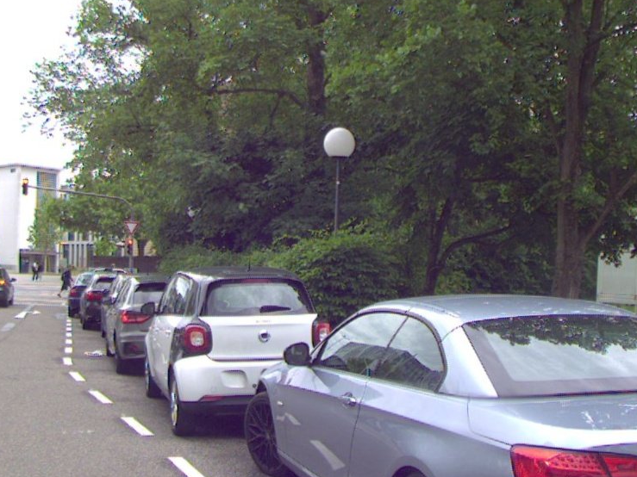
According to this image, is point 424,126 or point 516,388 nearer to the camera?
point 516,388

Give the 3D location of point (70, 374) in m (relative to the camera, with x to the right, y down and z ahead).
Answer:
(-3.32, 1.75, 11.06)

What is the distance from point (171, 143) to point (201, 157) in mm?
4340

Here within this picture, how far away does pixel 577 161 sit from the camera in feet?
56.2

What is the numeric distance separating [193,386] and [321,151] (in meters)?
11.0

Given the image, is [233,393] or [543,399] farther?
[233,393]

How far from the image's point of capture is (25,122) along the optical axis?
1319 inches

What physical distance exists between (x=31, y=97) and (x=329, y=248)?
941 inches

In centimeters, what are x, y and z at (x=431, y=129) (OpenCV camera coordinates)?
(200, -187, 1564)

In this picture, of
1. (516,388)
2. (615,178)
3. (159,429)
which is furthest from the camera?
(615,178)

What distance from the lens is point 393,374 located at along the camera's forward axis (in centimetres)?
433

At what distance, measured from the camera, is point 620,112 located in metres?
17.6

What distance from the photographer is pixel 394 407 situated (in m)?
4.21

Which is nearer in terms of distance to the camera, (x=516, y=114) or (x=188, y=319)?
(x=188, y=319)

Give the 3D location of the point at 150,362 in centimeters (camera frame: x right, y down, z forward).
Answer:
(-202, 144, 1000)

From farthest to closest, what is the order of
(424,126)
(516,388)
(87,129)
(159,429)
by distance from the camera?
(87,129) → (424,126) → (159,429) → (516,388)

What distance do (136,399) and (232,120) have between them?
1171 cm

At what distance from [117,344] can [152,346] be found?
251 centimetres

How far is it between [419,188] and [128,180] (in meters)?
58.9

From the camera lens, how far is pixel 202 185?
2123 centimetres

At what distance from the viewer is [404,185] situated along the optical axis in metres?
18.1

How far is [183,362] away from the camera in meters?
7.60

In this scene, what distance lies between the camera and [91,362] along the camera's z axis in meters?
12.1
